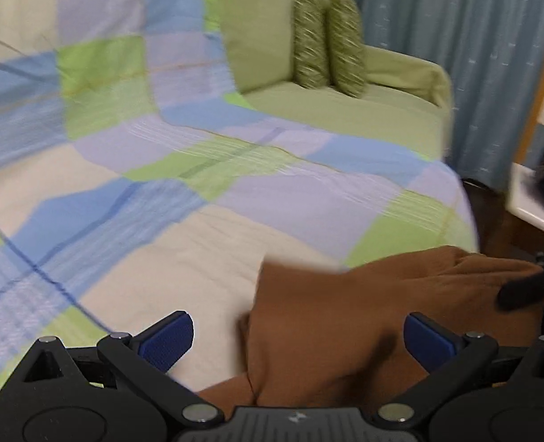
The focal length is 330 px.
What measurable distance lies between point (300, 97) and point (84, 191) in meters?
0.714

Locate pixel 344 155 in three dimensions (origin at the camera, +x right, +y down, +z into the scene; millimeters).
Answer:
(101, -92, 457)

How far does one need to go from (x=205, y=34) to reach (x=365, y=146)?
39.4cm

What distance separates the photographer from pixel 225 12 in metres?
0.638

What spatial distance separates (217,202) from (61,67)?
32.0 centimetres

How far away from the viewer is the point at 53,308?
0.206 meters

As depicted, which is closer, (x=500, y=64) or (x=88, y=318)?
(x=88, y=318)

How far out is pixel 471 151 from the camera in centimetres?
139.6

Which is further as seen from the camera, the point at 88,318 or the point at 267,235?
the point at 267,235

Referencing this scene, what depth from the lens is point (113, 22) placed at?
41.4 centimetres

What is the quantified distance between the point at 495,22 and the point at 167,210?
157.3cm

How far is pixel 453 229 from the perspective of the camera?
34.1cm

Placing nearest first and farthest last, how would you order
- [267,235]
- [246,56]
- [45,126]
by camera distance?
[267,235] → [45,126] → [246,56]

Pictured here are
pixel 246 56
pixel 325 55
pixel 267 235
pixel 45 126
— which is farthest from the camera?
pixel 325 55

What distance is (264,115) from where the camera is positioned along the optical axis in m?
0.590

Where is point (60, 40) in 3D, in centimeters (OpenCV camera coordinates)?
(-30.1, -25.5, 34.7)

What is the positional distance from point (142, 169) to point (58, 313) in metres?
0.233

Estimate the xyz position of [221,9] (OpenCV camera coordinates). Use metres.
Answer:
(-0.121, -0.464, 0.622)

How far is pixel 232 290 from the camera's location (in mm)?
246

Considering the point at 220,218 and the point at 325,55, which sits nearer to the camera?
the point at 220,218

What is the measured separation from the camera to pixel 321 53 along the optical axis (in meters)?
0.986

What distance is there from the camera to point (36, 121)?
36.1 cm

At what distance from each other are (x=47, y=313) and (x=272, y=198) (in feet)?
0.784
